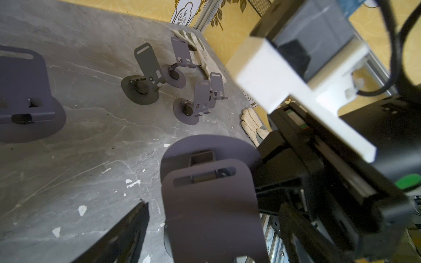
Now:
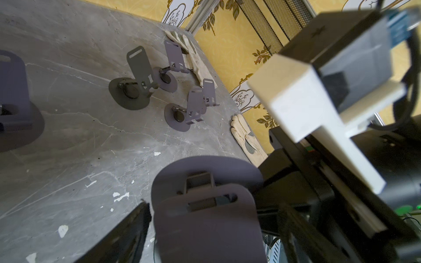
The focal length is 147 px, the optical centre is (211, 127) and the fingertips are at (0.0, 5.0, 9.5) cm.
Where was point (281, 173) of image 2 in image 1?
[276, 151]
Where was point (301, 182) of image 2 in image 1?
[293, 157]
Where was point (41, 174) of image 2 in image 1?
[64, 160]
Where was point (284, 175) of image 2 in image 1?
[278, 152]
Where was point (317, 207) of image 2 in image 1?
[308, 180]
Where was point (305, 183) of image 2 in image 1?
[296, 158]
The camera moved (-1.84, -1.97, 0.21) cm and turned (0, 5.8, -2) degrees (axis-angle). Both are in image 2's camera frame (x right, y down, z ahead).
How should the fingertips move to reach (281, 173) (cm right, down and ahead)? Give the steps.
In image 1: (276, 151)
Lens distortion: small
Corrected for the turn = (276, 151) rotated by (0, -5.8, 2) degrees = (258, 152)
Disparity in x = 258 - 281 = -23 px
Pixels from centre = 258 - 211 = 47 px
Depth = (focal length * move right - pixels from centre * move ahead) / disparity = (147 * (-1.84) - 47 * 0.21) / (-23) = (-270.48 - 9.87) / (-23) = -280.35 / (-23) = 12.2 cm
Right of the camera ~ 5.8 cm
Down from the camera ~ 3.6 cm
From the fingertips = (right, down, depth) - fingertips = (5.8, 3.6, 12.2) - (0.0, 5.0, 9.5) = (5.8, -1.4, 2.7) cm
Between the fingers? no
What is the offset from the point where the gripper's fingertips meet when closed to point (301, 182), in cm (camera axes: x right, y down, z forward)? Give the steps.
In image 1: (293, 157)
Lens distortion: small, but non-square pixels can throw off triangulation
Depth ~ 10.0 cm
Right of the camera ~ 6.1 cm
Down from the camera ~ 3.5 cm
From the fingertips = (right, down, depth) - fingertips = (6.1, 3.5, 10.0) - (0.0, 5.0, 9.5) = (6.1, -1.5, 0.5) cm
Between the fingers? no
